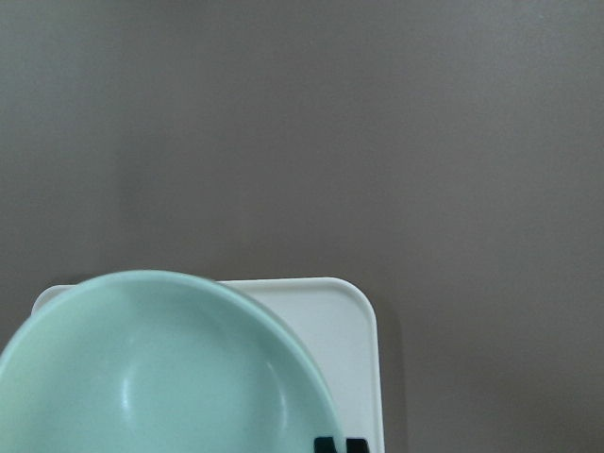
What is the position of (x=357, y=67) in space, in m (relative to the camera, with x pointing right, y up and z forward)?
(0.041, 0.119, 0.330)

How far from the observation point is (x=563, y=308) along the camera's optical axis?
0.292 metres

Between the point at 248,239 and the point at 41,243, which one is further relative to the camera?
the point at 41,243

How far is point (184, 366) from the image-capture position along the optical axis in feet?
0.649

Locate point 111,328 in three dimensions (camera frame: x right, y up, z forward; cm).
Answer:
(-8.4, -4.6, 19.2)

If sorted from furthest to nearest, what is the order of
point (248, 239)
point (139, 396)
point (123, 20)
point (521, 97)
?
1. point (123, 20)
2. point (248, 239)
3. point (521, 97)
4. point (139, 396)

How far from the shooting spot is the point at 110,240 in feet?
1.255

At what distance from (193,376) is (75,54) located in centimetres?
33.7

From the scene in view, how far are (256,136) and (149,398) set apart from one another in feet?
0.711

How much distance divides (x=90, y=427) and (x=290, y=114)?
24.7cm

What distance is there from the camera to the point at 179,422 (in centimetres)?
19.5

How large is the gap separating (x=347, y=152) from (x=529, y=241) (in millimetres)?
142

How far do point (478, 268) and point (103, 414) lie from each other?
245 mm

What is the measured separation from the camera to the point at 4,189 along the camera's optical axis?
1.356 feet

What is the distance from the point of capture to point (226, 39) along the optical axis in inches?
14.07

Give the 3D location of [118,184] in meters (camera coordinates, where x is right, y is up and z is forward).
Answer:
(-0.161, 0.036, 0.381)

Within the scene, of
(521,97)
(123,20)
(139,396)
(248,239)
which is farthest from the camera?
(123,20)

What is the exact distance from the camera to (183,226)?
1.196ft

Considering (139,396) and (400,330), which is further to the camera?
(400,330)

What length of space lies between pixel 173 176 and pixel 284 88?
0.388 ft

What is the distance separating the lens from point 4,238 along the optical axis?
16.23 inches

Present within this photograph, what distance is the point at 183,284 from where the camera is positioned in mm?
195
